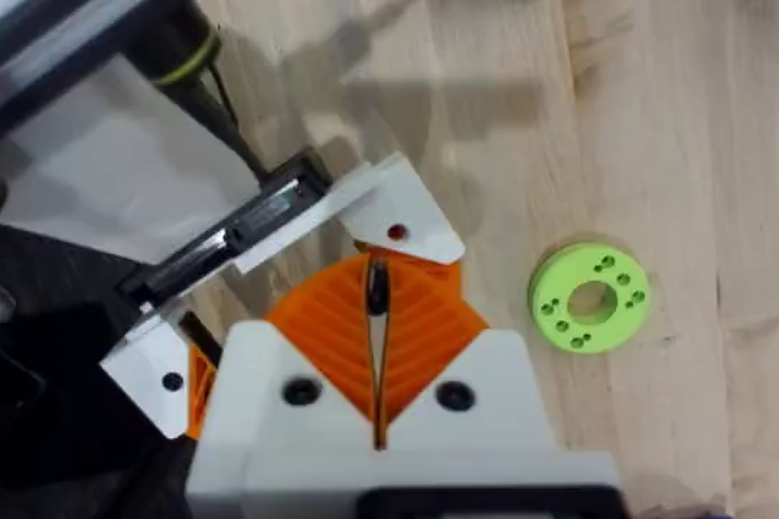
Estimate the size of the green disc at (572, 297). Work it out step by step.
Physical size: about 9.0 cm
Opposite edges: (530, 297), (649, 297)
Apparent size = 649 - 530 = 119 px
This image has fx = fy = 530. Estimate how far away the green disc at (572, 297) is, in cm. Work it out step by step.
Depth = focal length * physical size / apparent size = 530 * 9.0 / 119 = 40.1 cm
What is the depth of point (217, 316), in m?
0.442
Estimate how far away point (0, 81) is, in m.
0.101
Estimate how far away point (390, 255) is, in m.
0.244
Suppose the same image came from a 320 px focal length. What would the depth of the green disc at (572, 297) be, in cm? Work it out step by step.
Depth = focal length * physical size / apparent size = 320 * 9.0 / 119 = 24.2 cm
